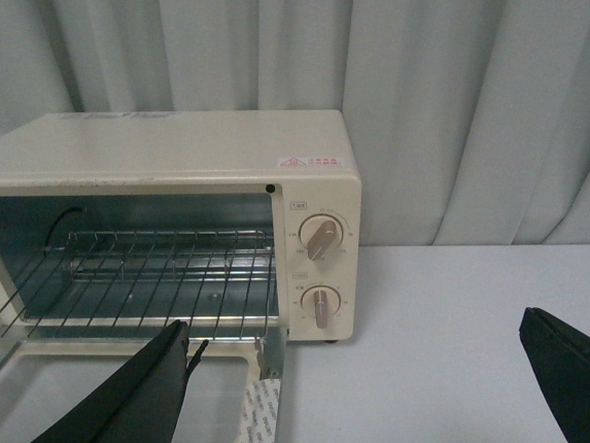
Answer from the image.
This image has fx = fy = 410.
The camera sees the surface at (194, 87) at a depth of 18.6 inches.
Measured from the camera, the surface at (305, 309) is 15.1 inches away.
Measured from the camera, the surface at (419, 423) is 14.1 inches away.
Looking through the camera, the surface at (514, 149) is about 19.3 inches away.
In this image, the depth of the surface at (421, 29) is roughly 17.4 inches.
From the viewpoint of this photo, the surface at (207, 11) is 16.8 inches away.
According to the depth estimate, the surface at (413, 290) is 20.3 inches from the camera.
